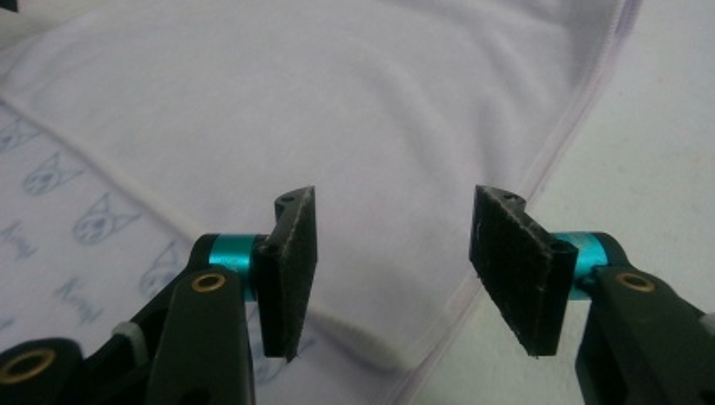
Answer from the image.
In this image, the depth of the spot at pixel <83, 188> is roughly 0.188 m.
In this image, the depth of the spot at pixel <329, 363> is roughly 0.130 m.
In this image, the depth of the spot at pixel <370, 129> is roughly 0.198 m.
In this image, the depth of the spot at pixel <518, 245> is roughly 0.079 m.
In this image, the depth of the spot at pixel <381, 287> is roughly 0.145 m.
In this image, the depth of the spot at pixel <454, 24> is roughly 0.252 m.
